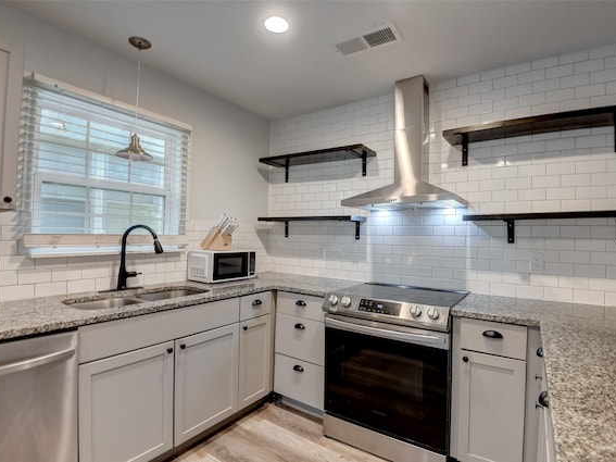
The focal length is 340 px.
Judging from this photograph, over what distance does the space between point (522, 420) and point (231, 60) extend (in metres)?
2.83

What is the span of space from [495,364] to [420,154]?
4.97 ft

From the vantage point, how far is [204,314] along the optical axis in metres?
2.16

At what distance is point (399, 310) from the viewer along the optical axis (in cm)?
204

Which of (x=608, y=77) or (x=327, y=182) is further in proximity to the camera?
(x=327, y=182)

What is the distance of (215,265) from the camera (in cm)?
265

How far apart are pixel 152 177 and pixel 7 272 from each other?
1.09 metres

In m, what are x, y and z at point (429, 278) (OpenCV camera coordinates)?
(0.97, 0.38, 2.67)

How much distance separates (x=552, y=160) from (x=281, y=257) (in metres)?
2.43

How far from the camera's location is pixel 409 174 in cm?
259

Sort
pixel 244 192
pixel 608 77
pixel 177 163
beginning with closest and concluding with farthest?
pixel 608 77 → pixel 177 163 → pixel 244 192

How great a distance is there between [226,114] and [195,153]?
1.77ft

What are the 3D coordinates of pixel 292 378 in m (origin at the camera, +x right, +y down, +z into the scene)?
(-0.11, 1.12, 2.59)

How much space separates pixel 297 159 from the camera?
3.33 m

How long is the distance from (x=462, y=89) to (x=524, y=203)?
99cm

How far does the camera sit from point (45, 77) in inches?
79.7

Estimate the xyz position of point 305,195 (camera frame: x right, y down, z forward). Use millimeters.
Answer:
(-17, -359, 3405)

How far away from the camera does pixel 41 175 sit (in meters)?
2.06

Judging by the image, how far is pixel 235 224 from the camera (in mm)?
2849

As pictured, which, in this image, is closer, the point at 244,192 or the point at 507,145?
the point at 507,145

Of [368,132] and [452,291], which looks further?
[368,132]

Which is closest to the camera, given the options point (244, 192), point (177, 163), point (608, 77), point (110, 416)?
point (110, 416)

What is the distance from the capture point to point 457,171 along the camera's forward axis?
101 inches
